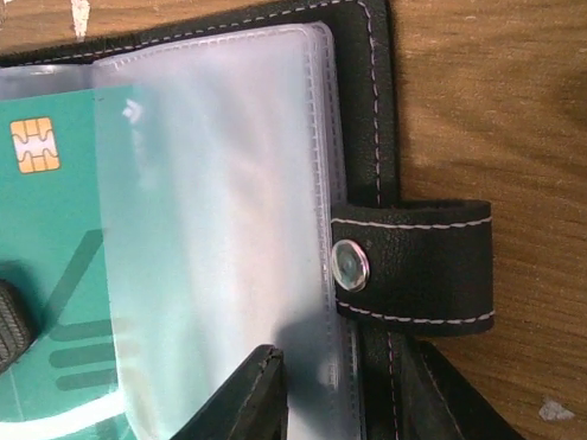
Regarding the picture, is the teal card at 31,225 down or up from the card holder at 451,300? up
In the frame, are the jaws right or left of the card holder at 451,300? left
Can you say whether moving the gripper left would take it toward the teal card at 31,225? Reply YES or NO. YES
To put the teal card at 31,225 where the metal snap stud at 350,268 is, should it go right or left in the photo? right
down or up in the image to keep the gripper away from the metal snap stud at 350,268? down
